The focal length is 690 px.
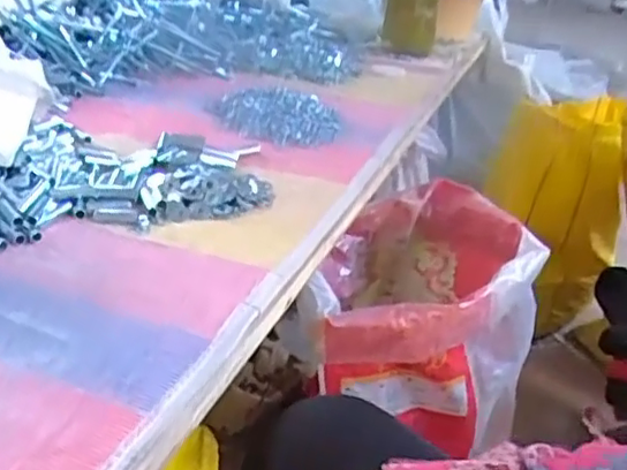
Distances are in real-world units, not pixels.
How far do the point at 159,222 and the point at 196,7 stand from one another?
61.4 cm

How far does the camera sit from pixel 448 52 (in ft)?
4.846

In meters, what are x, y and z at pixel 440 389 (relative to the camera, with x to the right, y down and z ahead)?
(0.151, 0.185, 0.838)

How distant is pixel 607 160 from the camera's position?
129.2 centimetres

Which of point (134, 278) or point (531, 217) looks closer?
point (134, 278)

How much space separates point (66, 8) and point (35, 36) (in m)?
0.099

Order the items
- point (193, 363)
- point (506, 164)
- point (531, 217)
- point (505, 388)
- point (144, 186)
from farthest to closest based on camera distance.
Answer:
point (531, 217) > point (506, 164) > point (505, 388) > point (144, 186) > point (193, 363)

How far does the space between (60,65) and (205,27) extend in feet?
0.806

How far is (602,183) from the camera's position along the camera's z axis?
4.382 feet

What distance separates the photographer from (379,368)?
809mm

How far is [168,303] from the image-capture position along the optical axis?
0.535m

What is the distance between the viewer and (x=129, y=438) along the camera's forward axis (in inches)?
16.30

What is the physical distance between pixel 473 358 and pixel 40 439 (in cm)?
57.1

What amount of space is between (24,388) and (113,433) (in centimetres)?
7.9

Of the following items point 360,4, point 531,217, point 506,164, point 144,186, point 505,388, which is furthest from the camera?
point 360,4

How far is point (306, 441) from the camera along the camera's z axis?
53.2 centimetres

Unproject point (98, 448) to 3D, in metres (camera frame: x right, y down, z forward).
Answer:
(-0.129, 0.128, 0.408)

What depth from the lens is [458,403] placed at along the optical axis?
0.844m

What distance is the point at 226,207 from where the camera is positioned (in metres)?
0.682

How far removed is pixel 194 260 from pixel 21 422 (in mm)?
209

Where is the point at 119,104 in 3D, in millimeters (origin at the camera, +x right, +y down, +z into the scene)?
(-268, -180, 940)

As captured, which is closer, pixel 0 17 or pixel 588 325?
pixel 0 17
